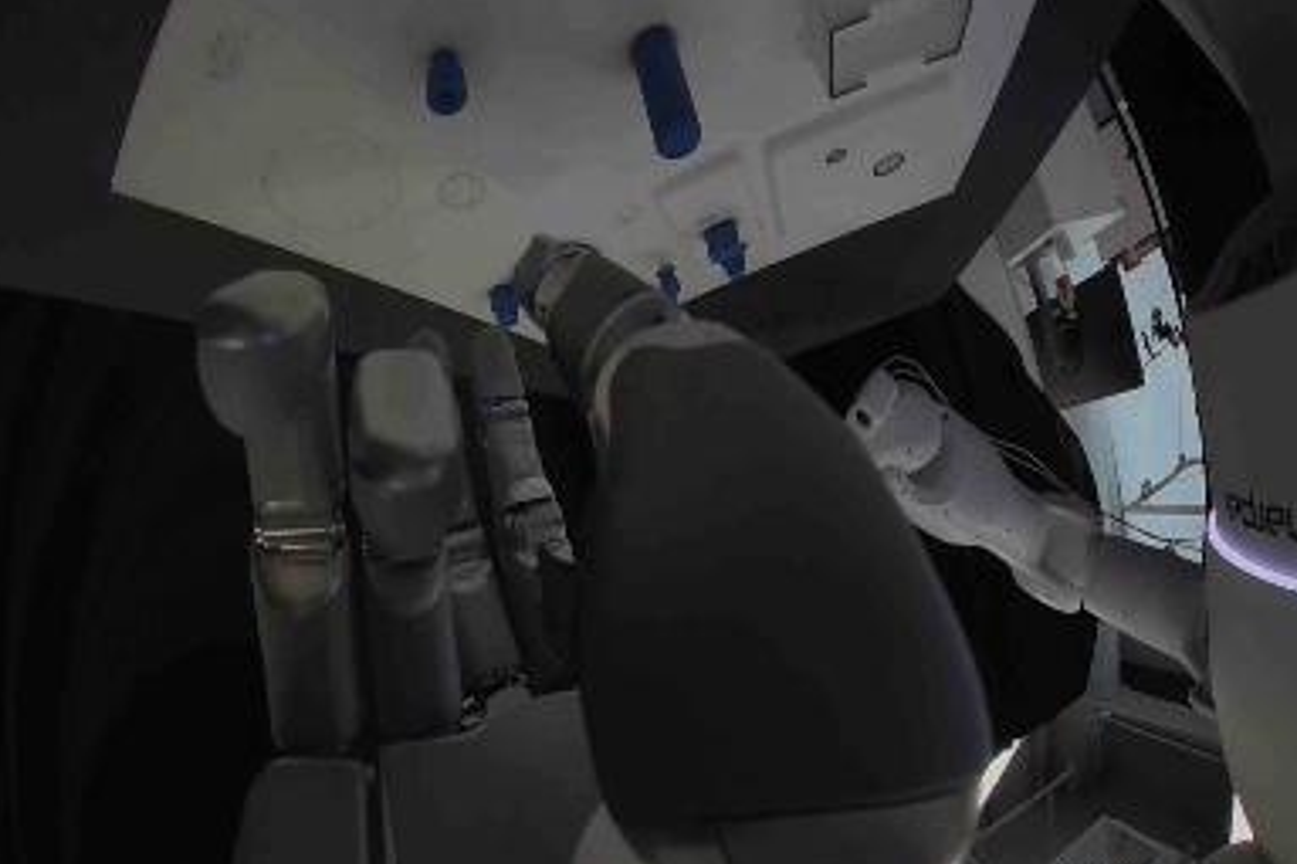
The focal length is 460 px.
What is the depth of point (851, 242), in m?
0.377
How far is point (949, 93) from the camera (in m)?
0.197
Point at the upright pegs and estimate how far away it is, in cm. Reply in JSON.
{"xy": [651, 93], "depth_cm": 13.8}
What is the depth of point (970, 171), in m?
0.285
